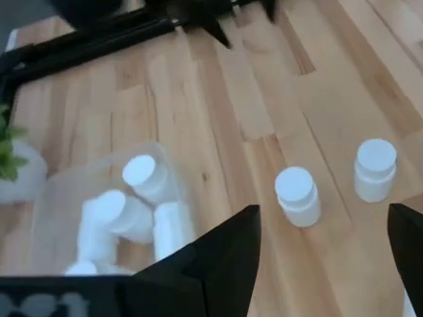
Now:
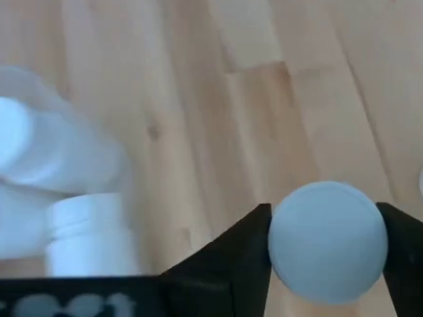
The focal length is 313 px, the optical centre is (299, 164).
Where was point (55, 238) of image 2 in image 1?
[156, 223]
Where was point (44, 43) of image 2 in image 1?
[149, 141]
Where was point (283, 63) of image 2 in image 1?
[274, 134]
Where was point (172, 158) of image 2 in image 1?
[215, 190]
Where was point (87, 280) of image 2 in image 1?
on the gripper
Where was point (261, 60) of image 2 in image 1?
[262, 135]
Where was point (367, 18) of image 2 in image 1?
[319, 105]
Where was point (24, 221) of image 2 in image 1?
[146, 213]
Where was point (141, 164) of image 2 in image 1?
[198, 195]
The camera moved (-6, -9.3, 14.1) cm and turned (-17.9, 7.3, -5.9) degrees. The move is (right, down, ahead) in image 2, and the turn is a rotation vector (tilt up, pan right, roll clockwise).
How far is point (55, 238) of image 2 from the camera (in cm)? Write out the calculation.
In image 1: (156, 223)
Lens distortion: small
With the camera's turn undone = (156, 223) rotated by (17.9, -7.3, 5.9) degrees = (104, 107)
Disparity in y = 107 - 238 = -131 px
Pixels from centre = 107 - 164 = -57 px
Depth = (focal length * move down - pixels from centre * move ahead) / disparity = (313 * (-9.3) - (-57) * 14.1) / (-131) = (-2910.9 - (-803.7)) / (-131) = -2107.2 / (-131) = 16.1 cm
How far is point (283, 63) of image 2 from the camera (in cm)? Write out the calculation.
In image 1: (274, 134)
Lens distortion: small
With the camera's turn undone = (274, 134) rotated by (17.9, -7.3, 5.9) degrees = (238, 22)
Disparity in x = 238 - 283 = -45 px
Pixels from centre = 238 - 299 = -61 px
Depth = (focal length * move right - pixels from centre * move ahead) / disparity = (313 * (-6) - (-61) * 14.1) / (-45) = (-1878 - (-860.1)) / (-45) = -1017.9 / (-45) = 22.6 cm
